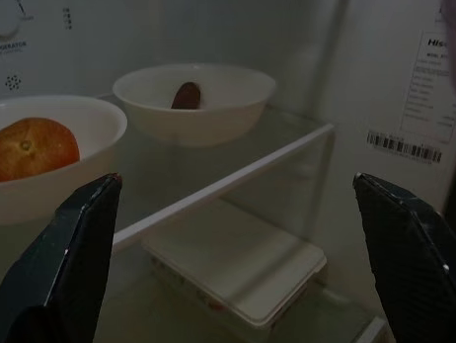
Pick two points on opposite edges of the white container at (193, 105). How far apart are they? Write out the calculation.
Real size: about 12.6 cm
Endpoints: (125, 105), (265, 105)
Size in the image = 265 - 125 = 140 px
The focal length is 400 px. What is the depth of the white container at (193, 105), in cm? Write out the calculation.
Distance from the camera = focal length * real size / size in the image = 400 * 12.6 / 140 = 36.0 cm
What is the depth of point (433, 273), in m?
0.071
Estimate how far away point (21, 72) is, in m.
0.453
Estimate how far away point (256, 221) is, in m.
0.560
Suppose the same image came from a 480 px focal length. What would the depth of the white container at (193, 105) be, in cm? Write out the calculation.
Distance from the camera = focal length * real size / size in the image = 480 * 12.6 / 140 = 43.2 cm
